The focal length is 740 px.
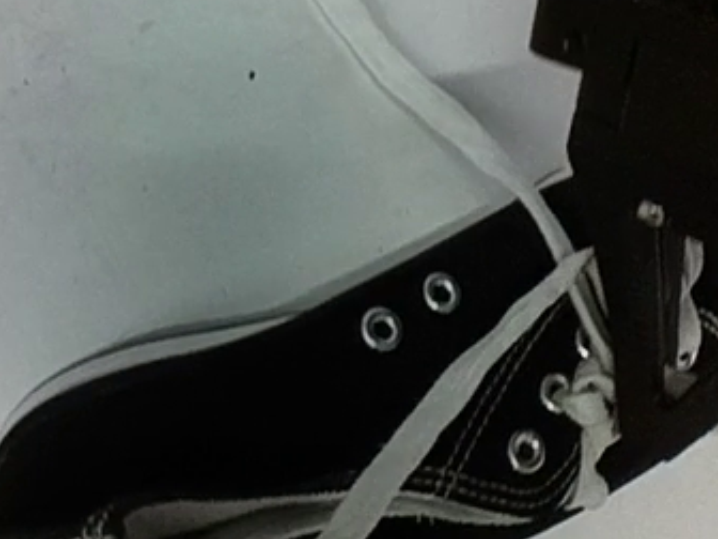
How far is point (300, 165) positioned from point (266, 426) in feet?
0.247

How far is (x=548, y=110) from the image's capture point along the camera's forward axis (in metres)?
0.227

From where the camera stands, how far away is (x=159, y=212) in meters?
0.167

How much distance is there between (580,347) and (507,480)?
34mm

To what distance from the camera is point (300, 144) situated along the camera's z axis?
186 mm

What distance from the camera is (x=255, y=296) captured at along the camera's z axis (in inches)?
6.85

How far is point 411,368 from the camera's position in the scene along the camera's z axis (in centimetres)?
14.6

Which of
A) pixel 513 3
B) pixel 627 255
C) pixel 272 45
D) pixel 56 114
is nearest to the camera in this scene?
pixel 627 255

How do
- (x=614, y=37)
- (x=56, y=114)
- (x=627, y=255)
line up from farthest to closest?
(x=56, y=114), (x=627, y=255), (x=614, y=37)

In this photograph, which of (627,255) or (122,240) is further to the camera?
(122,240)

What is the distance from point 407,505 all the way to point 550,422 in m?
0.039

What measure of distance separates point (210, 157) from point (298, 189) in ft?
0.077

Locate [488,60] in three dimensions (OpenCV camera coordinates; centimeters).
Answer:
(4.0, -6.4, 21.9)

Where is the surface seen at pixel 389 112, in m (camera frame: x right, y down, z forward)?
(0.009, -0.043, 0.200)

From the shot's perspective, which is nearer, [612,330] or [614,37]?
[614,37]

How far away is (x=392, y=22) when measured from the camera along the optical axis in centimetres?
20.5

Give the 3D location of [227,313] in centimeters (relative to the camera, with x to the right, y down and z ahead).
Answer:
(-3.1, 1.0, 17.0)

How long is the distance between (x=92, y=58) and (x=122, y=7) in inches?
0.65

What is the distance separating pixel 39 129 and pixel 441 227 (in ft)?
0.353

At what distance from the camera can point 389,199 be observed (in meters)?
0.195

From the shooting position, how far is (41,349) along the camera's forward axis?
0.492 ft

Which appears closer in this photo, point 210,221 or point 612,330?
point 612,330

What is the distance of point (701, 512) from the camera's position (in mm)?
231
